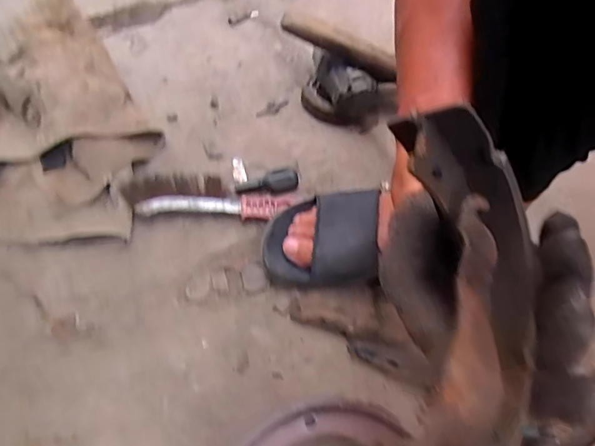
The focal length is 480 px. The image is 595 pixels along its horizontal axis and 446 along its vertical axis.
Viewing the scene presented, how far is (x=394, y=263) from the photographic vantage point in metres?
0.274

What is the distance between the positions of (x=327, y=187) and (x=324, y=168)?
0.103ft

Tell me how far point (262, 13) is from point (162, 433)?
664mm

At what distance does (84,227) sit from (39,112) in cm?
17.2

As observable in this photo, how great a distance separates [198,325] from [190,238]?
0.105 meters

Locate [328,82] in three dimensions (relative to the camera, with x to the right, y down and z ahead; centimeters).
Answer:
(4.2, -19.1, 65.4)

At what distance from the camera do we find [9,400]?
18.70 inches

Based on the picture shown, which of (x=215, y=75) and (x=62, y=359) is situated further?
(x=215, y=75)

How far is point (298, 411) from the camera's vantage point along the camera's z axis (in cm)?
44.7

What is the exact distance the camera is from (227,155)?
0.641 metres

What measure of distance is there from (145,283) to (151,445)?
0.172 meters

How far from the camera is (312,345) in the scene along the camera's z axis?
51.8 cm

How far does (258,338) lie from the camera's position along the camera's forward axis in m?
0.522

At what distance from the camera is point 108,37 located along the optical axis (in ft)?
2.510

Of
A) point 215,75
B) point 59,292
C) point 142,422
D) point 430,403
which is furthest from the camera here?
point 215,75

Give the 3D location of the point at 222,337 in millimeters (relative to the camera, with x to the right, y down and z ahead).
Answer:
(-81, 125, 521)

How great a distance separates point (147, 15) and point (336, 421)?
0.703 metres

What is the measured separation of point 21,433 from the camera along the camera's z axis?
0.463 metres

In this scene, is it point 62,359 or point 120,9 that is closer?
point 62,359

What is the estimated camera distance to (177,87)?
708mm

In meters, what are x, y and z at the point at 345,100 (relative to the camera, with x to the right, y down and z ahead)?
(0.063, -0.159, 0.620)

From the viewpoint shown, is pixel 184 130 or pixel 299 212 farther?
pixel 184 130

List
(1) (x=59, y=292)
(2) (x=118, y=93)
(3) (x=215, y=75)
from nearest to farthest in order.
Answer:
(1) (x=59, y=292) → (2) (x=118, y=93) → (3) (x=215, y=75)
